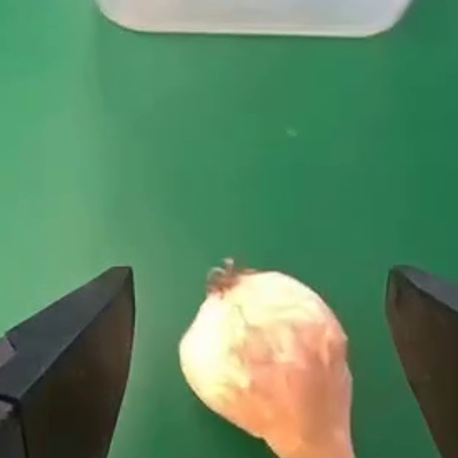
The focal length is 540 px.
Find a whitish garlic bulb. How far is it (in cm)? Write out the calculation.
Pixel: (268, 372)
Edges: (250, 434), (337, 320)
Span in the image = √((337 − 250)² + (434 − 320)²) = 143 px
Physical span ≈ 3.4 cm
Depth = focal length × physical span ÷ span in the image = 540 × 3.4 ÷ 143 = 12.8 cm
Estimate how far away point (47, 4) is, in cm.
21.7
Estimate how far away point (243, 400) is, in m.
0.122
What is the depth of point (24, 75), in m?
0.202
